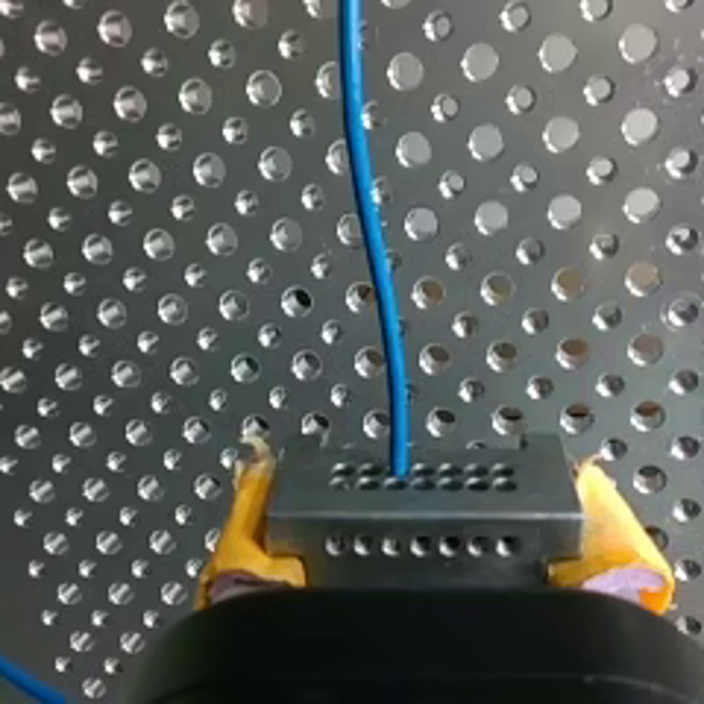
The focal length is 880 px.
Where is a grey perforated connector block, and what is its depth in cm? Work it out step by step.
Location: (467, 523)
Endpoints: (267, 514), (578, 510)
Span in the image = sqrt((578 - 267)^2 + (514 - 510)^2) = 311 px
Physical span ≈ 4.0 cm
Depth = focal length * physical span / span in the image = 880 * 4.0 / 311 = 11.3 cm
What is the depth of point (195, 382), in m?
0.278
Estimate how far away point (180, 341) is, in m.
0.274
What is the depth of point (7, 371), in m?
0.289
